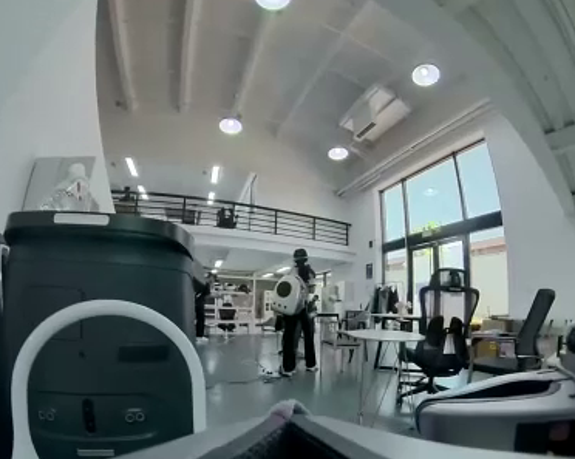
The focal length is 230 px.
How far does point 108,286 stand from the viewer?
1.484ft

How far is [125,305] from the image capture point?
19.3 centimetres

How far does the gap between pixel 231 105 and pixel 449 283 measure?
5.848 m

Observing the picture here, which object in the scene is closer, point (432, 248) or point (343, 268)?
point (432, 248)

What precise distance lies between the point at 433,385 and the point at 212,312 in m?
5.007

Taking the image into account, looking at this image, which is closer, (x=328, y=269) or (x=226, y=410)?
(x=226, y=410)

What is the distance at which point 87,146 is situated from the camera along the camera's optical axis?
2222 millimetres

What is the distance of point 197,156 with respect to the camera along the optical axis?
564.9 cm

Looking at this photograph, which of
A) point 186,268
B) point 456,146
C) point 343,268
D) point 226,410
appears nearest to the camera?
point 186,268

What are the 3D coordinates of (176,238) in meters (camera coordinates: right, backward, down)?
(-0.272, -0.553, 0.014)

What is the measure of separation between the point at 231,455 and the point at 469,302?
2.102 metres

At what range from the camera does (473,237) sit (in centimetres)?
412.4

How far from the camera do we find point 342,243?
22.560 feet

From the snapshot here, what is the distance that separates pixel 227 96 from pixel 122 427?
6.220 meters

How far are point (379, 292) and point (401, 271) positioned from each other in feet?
2.556

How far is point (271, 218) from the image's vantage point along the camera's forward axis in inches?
247.03

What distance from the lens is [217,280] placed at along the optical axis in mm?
5838

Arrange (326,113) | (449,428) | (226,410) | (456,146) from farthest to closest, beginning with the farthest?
(326,113)
(456,146)
(226,410)
(449,428)

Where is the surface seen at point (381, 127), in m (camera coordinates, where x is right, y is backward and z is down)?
(2.234, -5.620, -2.567)

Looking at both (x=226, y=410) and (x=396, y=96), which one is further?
(x=396, y=96)

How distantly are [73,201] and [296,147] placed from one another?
21.253 feet

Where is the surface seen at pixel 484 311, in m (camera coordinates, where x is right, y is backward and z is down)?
(3.776, -3.499, 1.301)

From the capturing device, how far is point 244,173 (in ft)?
20.036
